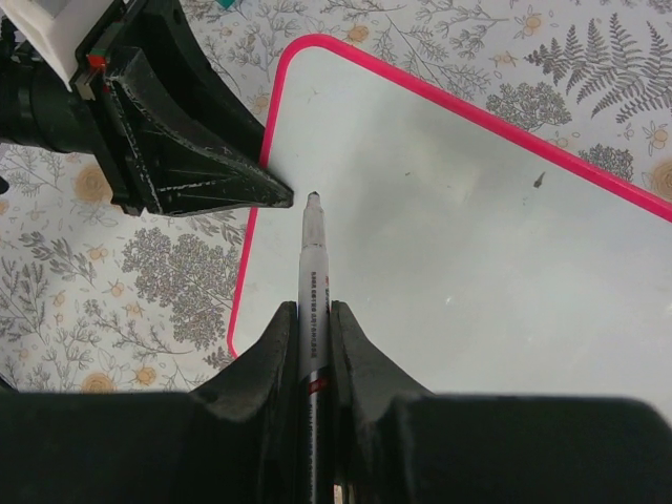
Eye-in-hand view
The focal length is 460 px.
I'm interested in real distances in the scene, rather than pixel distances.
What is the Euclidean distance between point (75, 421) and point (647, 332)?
24.0 cm
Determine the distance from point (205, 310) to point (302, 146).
24.5 cm
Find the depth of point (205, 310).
44.3 cm
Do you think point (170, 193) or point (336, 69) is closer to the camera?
point (336, 69)
